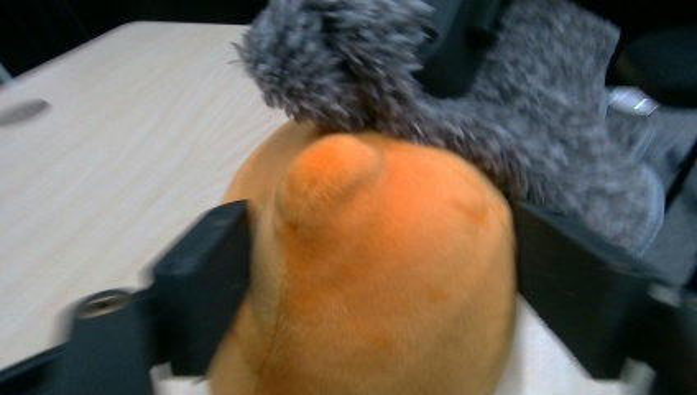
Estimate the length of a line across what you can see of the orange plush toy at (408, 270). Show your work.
Real size ≈ 6.1 cm
Endpoints: (254, 257), (514, 280)
Size in the image = √((514 - 254)² + (280 - 257)²) = 261 px
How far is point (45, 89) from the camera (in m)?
0.401
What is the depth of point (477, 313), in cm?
7.5
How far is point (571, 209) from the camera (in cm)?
10.9
